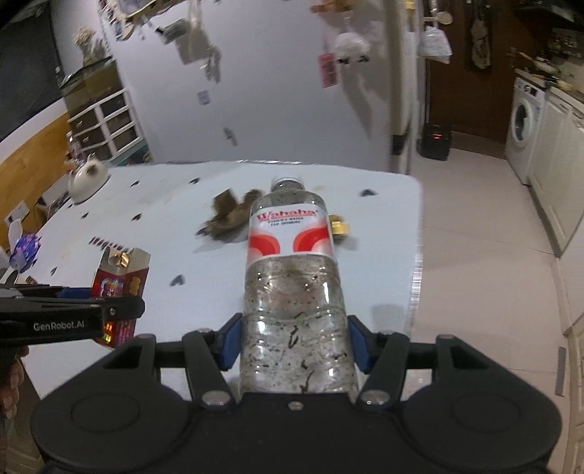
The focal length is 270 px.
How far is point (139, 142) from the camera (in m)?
1.11
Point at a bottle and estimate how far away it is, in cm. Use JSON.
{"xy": [292, 255], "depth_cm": 13.4}
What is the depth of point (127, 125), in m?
1.01
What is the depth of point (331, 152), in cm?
85.9
